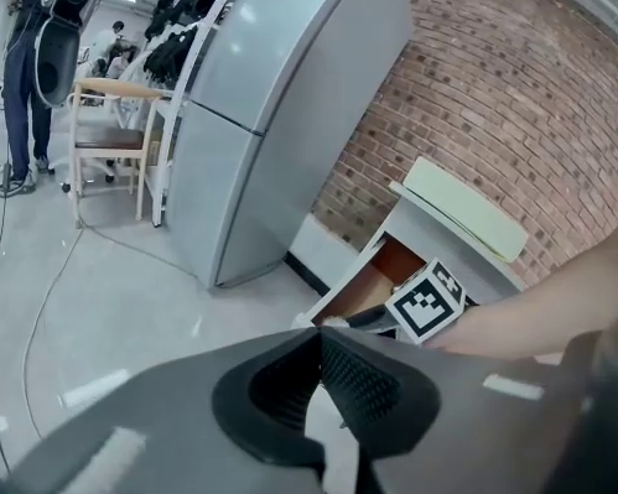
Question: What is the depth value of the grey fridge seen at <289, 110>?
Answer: around 46.4 cm

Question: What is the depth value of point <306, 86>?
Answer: around 43.5 cm

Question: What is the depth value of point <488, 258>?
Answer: around 23.9 cm

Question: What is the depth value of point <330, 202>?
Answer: around 102.4 cm

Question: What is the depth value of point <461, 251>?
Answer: around 29.0 cm

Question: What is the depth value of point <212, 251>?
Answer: around 67.1 cm

